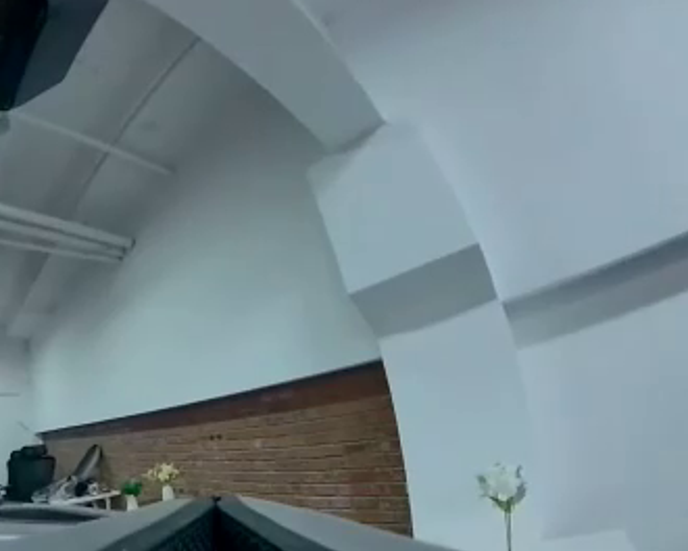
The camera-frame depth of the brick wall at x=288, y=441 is 1368 mm.
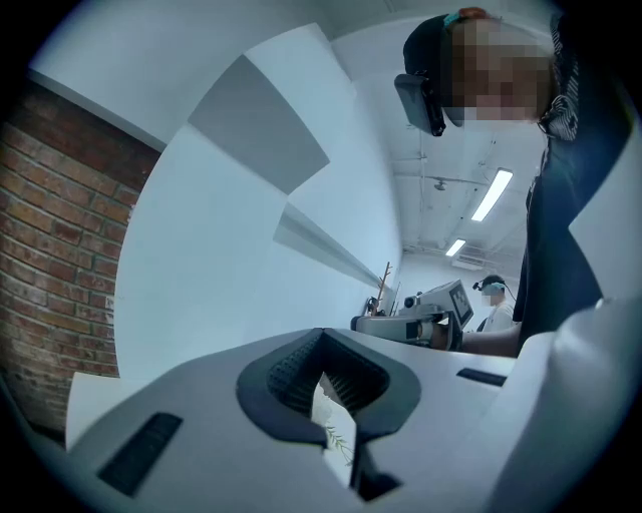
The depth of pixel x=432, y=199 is 2358 mm.
